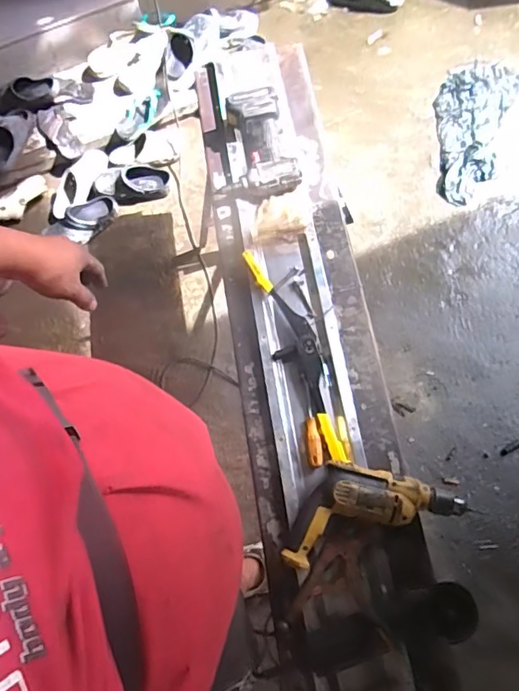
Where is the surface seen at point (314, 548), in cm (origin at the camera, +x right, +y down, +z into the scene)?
(8.9, 33.1, 84.2)

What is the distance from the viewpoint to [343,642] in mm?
777

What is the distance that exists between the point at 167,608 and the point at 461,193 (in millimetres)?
1653

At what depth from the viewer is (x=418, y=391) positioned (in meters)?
1.432

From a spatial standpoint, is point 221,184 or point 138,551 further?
point 221,184

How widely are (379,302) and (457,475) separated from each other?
53.2 cm

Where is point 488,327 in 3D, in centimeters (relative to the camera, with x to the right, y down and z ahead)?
(65.7, -5.3, 148.8)

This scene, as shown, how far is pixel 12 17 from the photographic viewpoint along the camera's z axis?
5.683ft

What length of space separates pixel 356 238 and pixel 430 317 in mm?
339

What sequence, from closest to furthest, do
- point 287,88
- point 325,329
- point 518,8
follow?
point 325,329, point 287,88, point 518,8

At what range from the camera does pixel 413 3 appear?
202.9 centimetres

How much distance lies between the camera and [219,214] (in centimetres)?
112.9

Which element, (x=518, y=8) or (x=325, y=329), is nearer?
(x=325, y=329)

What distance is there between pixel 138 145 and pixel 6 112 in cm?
49.0

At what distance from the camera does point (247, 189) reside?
1.084 metres

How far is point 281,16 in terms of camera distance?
6.894 feet

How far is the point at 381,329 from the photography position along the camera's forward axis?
4.977ft

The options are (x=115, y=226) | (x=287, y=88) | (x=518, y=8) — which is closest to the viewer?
(x=287, y=88)

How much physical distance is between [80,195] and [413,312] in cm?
113.6

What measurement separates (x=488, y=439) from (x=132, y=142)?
1447mm

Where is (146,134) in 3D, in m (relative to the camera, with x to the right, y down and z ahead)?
(-0.383, -0.712, 1.744)

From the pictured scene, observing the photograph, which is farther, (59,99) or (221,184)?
(59,99)

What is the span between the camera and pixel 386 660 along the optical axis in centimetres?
83.3
